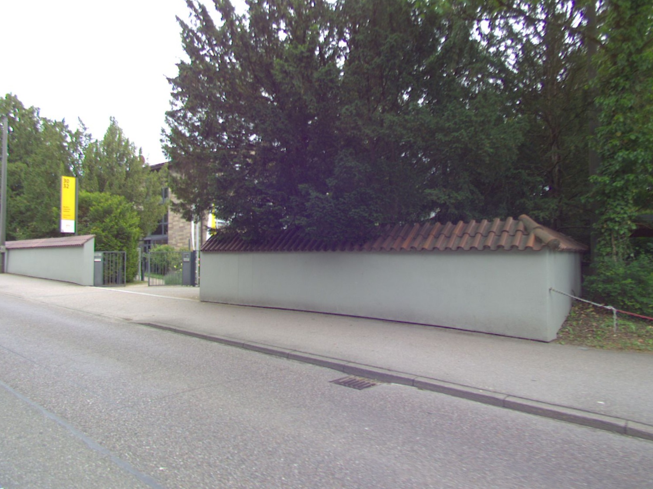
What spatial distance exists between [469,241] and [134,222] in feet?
61.4

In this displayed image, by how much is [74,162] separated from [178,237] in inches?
418

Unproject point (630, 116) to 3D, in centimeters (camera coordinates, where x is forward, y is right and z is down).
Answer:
(950, 640, -264)

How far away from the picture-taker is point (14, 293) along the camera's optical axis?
53.0ft

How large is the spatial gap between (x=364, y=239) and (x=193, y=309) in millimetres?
5295

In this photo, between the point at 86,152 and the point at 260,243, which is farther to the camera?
the point at 86,152

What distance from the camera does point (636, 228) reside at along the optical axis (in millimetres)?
9543

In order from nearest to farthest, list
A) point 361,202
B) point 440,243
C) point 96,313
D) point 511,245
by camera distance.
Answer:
point 511,245, point 440,243, point 361,202, point 96,313

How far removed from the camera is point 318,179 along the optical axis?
943 centimetres

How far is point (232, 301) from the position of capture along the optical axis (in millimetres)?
11902

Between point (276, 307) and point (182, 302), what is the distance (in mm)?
4081

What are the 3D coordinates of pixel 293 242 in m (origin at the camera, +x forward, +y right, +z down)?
(10.76, -0.83, -0.05)

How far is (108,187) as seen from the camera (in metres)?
22.4

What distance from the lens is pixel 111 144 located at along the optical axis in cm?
2412

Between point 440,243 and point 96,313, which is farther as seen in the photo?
point 96,313

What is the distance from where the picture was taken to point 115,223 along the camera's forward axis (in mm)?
21162

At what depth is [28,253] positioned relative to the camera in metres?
22.8

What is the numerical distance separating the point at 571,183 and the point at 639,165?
4314 millimetres

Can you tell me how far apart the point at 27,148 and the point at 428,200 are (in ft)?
120

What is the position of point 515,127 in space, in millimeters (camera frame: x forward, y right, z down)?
(7536, 3187, -1933)

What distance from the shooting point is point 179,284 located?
21959 mm

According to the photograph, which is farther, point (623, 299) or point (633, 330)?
point (623, 299)

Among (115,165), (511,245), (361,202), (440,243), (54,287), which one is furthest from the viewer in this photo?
(115,165)
